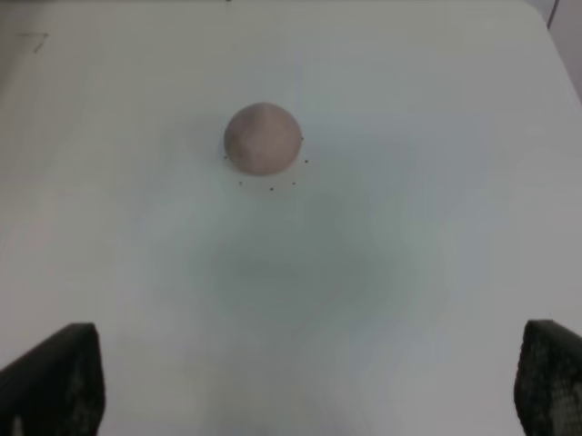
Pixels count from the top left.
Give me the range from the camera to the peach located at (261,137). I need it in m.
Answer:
0.480
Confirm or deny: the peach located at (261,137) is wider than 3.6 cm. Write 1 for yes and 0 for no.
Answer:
1
